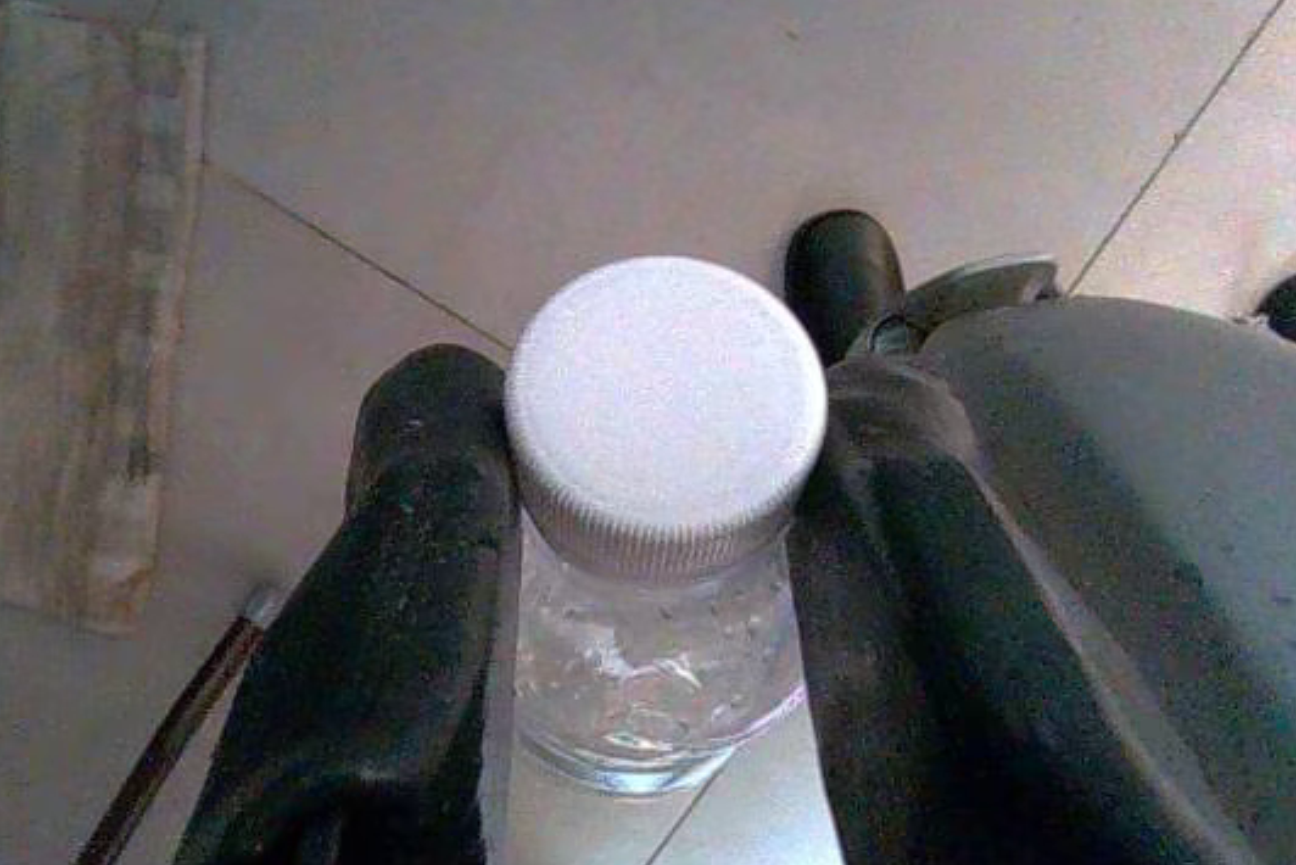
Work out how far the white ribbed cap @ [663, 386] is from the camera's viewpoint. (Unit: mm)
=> roughly 84 millimeters
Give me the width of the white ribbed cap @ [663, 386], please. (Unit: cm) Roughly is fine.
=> roughly 3 centimeters
